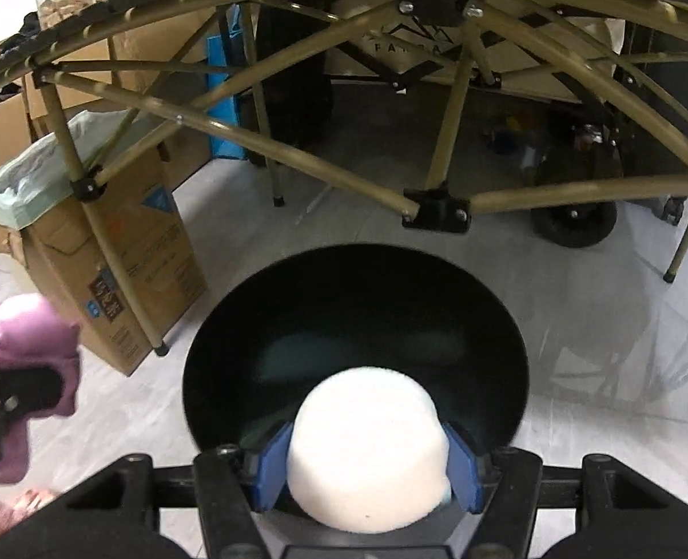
Give me the depth of the spot at column 492, row 38. (Unit: centimeters) Leave out the unit.
57.8
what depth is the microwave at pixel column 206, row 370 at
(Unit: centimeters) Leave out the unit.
microwave not visible
how far away is the round black bin at pixel column 356, row 329 from the camera in this shot
(Unit: centimeters) Leave out the unit.
36.0
camera to the white foam cylinder distance pls
(Unit: centimeters) Leave out the unit.
11.4
